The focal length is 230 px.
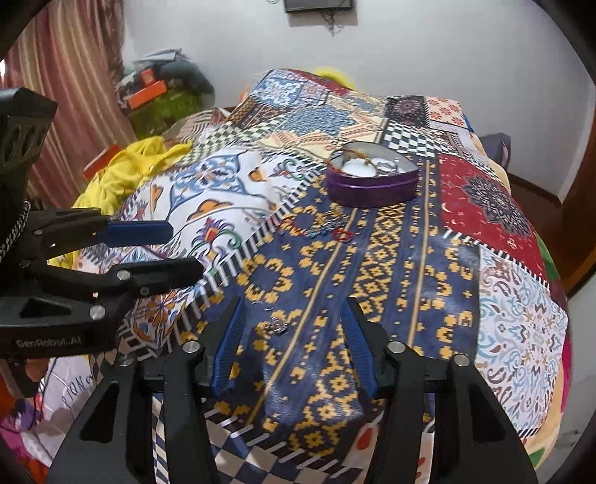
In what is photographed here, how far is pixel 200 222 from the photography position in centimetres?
18.4

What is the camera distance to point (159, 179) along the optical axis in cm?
23.8

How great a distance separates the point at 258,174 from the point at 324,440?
0.856 feet

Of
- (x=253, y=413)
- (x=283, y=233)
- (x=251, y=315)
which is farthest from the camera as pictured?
(x=283, y=233)

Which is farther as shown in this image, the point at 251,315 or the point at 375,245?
the point at 375,245

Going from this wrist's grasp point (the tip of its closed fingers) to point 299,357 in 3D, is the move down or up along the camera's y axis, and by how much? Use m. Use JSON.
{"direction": "down", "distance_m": 0.028}

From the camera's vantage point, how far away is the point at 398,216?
19.5cm

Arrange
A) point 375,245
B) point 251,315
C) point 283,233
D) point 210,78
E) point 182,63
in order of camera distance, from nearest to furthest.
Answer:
point 251,315, point 375,245, point 283,233, point 182,63, point 210,78

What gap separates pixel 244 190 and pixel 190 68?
5.537ft

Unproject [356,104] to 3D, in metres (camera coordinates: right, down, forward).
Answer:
(0.177, -0.381, 0.515)

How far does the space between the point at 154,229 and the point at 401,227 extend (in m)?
0.20

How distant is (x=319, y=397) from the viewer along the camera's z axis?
0.10m

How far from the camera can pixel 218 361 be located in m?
0.07

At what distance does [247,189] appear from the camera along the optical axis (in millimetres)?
233

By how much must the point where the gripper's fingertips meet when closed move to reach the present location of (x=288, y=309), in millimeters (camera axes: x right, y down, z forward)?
(-3, 5, 19)

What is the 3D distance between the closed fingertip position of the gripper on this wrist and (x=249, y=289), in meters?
0.04

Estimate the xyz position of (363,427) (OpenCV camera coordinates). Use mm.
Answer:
(38, 95, 89)

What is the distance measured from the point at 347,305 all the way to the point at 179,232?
15.4cm

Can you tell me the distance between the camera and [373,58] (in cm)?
93.6

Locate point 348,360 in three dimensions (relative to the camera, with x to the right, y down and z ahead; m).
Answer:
(0.033, 0.065, 0.116)

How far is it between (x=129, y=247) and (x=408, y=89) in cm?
151.3

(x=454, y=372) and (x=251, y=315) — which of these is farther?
(x=251, y=315)

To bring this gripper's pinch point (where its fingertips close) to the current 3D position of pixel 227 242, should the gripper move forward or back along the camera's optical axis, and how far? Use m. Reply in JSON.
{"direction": "forward", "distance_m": 0.039}

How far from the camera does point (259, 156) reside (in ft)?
0.94

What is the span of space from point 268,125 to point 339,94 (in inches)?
17.38

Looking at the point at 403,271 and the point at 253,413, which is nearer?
the point at 253,413

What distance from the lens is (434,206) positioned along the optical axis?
20.4 cm
